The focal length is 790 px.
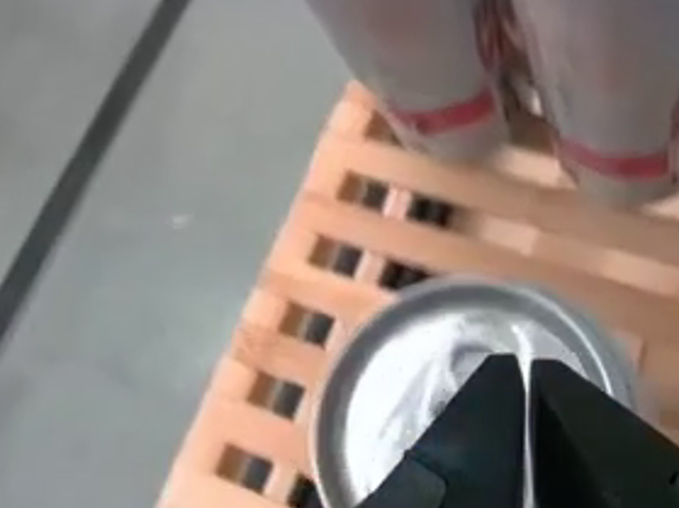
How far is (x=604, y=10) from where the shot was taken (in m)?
0.155

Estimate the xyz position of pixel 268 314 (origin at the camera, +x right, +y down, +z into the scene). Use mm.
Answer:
(-25, 22, 296)

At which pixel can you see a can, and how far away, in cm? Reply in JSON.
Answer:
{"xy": [395, 380], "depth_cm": 14.1}

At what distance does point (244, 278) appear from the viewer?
4.833ft

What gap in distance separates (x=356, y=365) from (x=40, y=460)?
150.4cm

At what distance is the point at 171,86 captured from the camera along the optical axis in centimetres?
169.1

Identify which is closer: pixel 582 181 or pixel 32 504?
pixel 582 181

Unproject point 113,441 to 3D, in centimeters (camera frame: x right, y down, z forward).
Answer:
(-39.3, 33.2, 146.5)

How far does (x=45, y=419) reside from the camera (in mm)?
1531

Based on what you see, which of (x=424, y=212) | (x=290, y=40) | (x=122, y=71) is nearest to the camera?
(x=424, y=212)

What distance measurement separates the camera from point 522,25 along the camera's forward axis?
18.8 centimetres

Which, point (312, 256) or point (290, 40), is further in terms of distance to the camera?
point (290, 40)

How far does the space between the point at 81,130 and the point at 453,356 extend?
5.631 feet

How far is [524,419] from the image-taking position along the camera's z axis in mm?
85

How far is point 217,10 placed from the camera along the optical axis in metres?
1.714

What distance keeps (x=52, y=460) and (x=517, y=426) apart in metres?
1.551

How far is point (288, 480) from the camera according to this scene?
27.2 cm

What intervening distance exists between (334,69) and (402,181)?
1302mm
